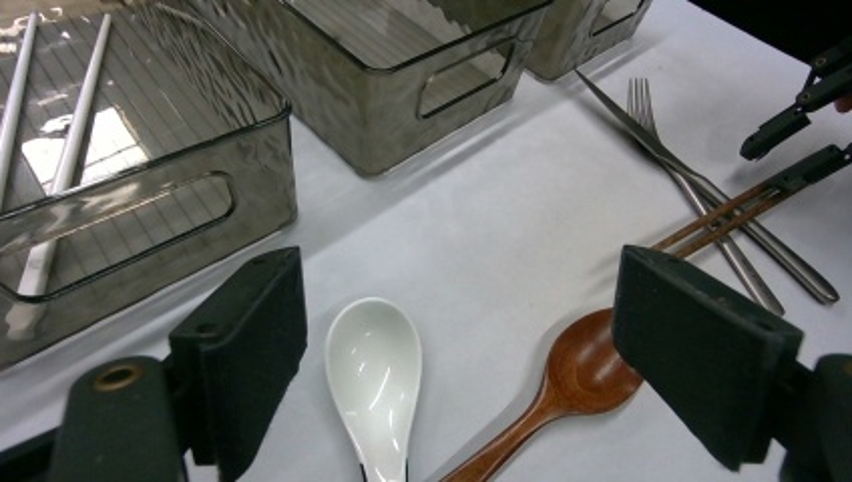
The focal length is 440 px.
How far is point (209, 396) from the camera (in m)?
0.06
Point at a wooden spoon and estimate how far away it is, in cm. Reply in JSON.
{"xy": [571, 380], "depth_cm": 20.1}
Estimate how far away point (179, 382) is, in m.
0.07
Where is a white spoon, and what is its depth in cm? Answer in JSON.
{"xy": [374, 376], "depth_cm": 20.0}
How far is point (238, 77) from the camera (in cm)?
21.2
